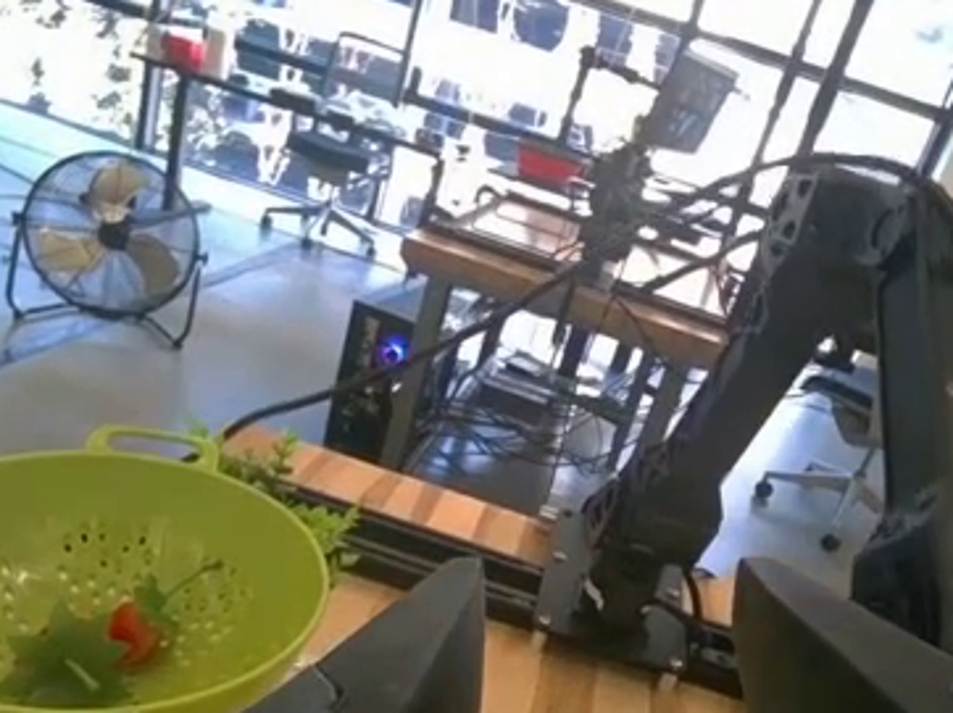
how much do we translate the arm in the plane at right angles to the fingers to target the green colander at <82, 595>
left by 19.5 centimetres and down by 11.6 centimetres
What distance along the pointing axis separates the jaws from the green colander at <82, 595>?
about 20.0 centimetres
